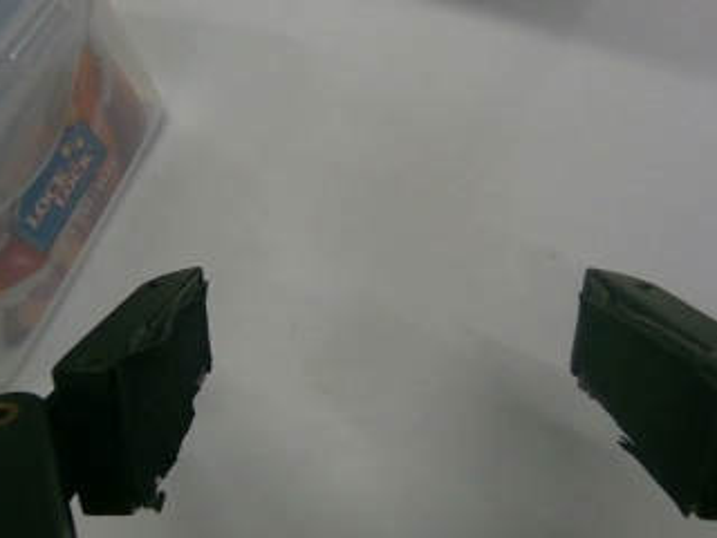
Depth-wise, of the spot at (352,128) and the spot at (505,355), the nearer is the spot at (505,355).
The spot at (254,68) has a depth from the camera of 7 inches.
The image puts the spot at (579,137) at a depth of 6 inches.
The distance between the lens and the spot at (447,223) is 6 inches.
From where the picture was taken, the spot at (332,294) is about 6 inches away.
